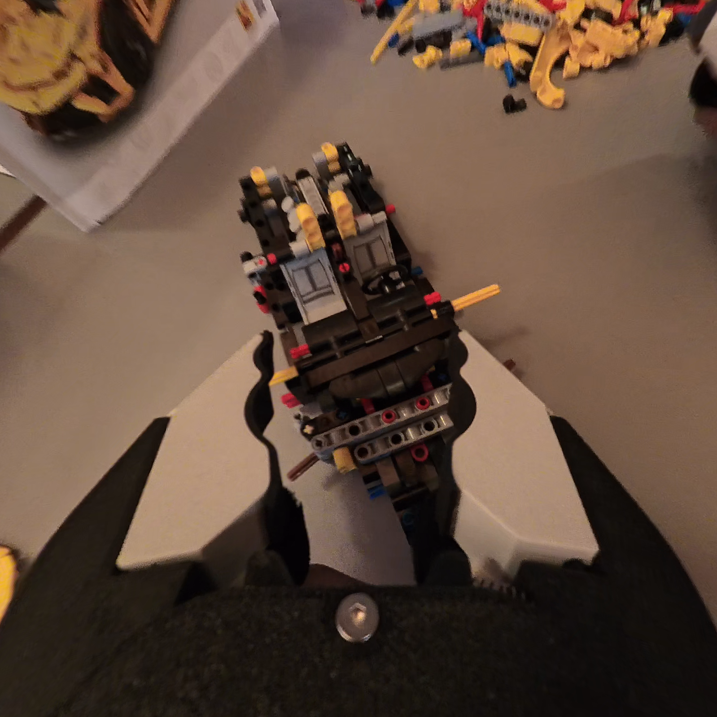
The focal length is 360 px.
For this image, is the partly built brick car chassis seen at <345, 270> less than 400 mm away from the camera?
Yes
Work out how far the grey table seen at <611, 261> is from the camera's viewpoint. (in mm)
About 198 mm
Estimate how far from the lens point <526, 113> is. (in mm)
About 252 mm
